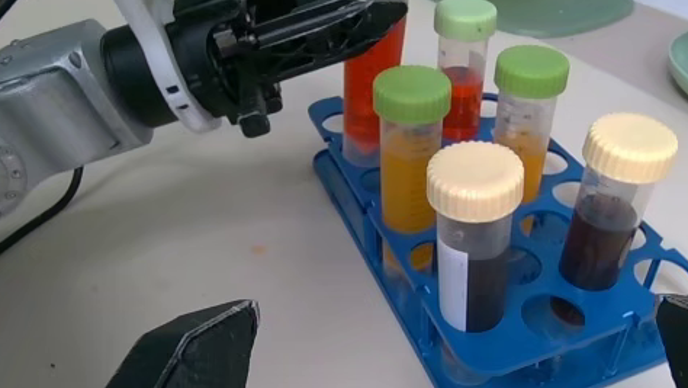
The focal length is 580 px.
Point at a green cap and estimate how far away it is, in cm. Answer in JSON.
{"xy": [529, 71], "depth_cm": 25.7}
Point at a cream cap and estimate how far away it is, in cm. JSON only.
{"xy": [473, 178], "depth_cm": 19.4}
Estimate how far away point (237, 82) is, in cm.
26.6
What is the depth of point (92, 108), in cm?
26.7
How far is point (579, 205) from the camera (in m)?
0.242
